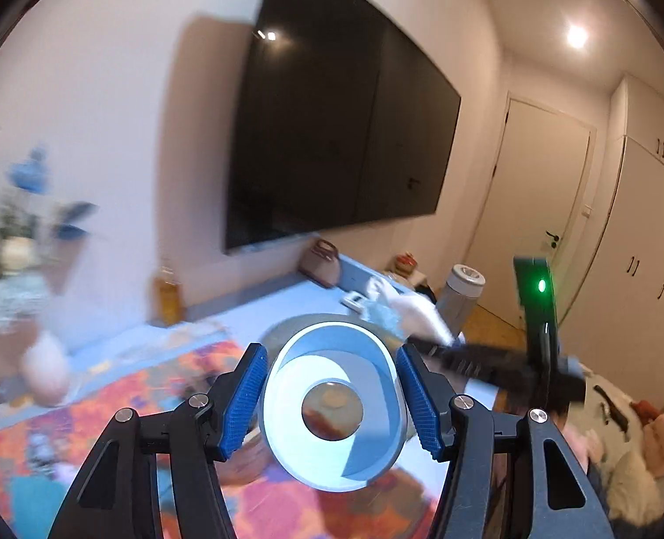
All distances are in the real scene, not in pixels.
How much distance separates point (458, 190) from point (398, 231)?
765mm

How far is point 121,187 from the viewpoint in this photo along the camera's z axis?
30.1 centimetres

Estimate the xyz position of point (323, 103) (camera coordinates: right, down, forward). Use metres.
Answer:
(-0.014, -0.298, 0.419)

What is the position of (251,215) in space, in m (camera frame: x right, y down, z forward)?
(-0.129, -0.087, 0.415)

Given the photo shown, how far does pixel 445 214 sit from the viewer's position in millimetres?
1555

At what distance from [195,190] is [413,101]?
60.9 centimetres

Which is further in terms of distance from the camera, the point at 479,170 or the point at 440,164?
the point at 479,170

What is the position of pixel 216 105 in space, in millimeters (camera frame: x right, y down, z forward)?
(-191, -274, 358)

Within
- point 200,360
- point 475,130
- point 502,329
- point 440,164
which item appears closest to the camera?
point 200,360

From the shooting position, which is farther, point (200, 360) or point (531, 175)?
point (531, 175)

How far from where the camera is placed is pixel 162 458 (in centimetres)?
22.0

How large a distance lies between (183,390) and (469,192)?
2056 millimetres

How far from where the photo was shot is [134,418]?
5.5cm

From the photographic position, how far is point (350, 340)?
0.389ft

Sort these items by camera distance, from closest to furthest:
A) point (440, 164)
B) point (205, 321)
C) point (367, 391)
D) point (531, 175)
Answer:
1. point (367, 391)
2. point (205, 321)
3. point (440, 164)
4. point (531, 175)

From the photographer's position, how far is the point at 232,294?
1.908 feet

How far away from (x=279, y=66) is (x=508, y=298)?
260.2 cm

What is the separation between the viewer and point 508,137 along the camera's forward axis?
177.5 centimetres

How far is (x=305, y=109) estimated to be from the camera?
15.67 inches

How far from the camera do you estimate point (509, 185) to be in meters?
1.913

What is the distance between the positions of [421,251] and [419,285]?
0.955ft

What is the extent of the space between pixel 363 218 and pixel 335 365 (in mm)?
587

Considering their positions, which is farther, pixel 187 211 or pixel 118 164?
pixel 187 211
